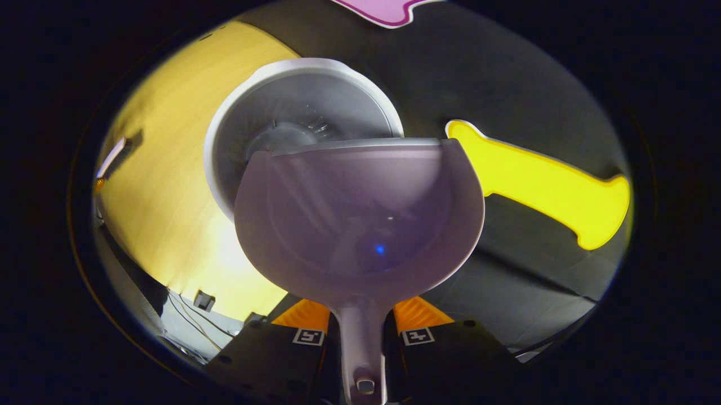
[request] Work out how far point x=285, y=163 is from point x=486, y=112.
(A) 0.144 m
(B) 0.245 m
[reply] (B)
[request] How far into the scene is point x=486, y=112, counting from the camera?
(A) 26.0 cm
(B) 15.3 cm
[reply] (B)
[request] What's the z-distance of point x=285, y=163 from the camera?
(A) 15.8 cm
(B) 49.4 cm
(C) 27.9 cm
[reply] (A)
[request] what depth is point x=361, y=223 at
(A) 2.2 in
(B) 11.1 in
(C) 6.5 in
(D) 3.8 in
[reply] (C)
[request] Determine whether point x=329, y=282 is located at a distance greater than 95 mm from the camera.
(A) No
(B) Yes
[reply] (B)
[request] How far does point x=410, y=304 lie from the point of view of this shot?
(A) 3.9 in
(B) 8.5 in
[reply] (A)
